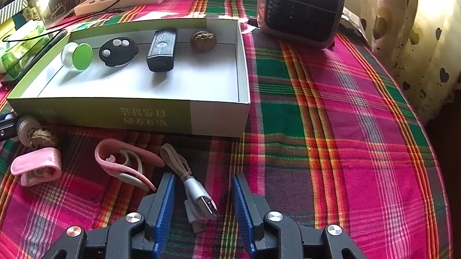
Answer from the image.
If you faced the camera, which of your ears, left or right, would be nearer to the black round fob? Right.
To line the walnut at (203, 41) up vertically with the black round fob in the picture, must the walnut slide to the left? Yes.
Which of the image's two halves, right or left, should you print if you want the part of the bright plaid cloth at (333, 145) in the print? Right.
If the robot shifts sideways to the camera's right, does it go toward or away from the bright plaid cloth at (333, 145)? Toward.
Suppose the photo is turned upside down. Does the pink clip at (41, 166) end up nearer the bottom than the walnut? No.
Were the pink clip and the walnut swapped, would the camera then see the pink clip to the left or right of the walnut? Right.
